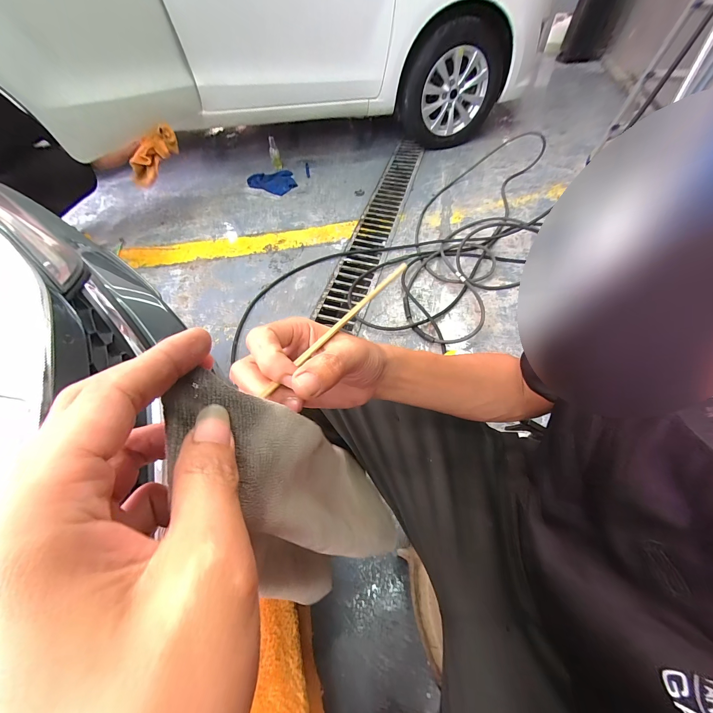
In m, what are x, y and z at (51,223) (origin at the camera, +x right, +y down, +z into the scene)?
(-0.526, -0.229, 0.518)

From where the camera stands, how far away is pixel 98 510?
0.296ft

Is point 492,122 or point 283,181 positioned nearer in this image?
point 283,181

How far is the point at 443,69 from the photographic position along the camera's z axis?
63.75 inches

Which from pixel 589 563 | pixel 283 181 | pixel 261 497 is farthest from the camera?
pixel 283 181

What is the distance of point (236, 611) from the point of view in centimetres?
8.6

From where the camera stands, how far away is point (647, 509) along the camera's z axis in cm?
22.1

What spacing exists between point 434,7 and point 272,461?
6.993 ft

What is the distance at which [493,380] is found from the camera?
37.3 centimetres

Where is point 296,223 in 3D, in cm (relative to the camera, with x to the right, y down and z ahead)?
(-30.4, -67.5, 152.6)

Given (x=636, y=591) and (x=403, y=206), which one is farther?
(x=403, y=206)

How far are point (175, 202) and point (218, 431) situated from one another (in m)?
1.94

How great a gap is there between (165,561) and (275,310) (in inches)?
45.26

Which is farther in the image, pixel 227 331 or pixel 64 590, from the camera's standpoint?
pixel 227 331

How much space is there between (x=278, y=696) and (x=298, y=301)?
1.11m

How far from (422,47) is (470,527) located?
7.053ft

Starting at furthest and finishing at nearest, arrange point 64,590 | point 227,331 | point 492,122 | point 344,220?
point 492,122 > point 344,220 > point 227,331 > point 64,590

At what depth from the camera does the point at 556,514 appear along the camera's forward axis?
309 mm

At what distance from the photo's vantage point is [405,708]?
0.57 meters

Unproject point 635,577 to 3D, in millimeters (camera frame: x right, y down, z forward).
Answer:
(211, 167, 227)

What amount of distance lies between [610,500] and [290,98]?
83.26 inches

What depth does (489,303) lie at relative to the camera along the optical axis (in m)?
1.16

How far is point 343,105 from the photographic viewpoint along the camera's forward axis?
173.4cm
